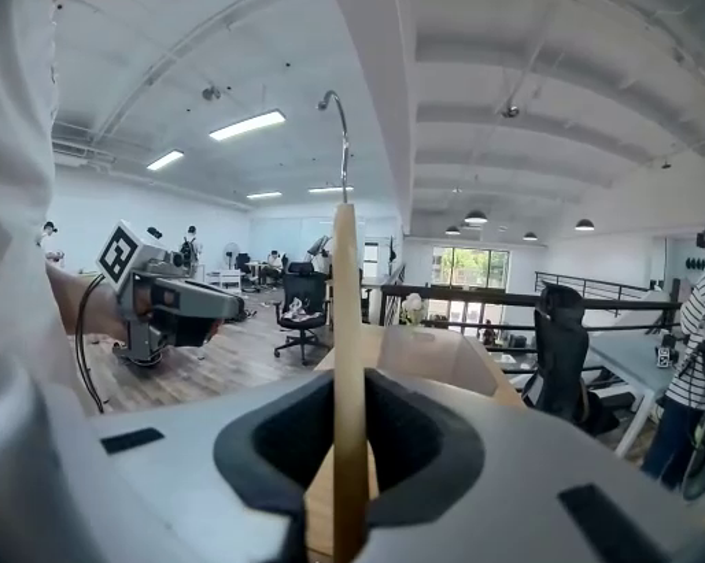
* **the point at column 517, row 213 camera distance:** 540 centimetres
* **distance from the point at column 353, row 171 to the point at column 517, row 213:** 539 centimetres
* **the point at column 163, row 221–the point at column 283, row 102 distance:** 401 centimetres
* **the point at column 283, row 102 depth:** 250 centimetres
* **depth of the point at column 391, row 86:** 83 centimetres
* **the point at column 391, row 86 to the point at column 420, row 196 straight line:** 553 centimetres
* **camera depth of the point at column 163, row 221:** 388 centimetres
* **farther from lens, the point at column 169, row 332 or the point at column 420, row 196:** the point at column 420, row 196
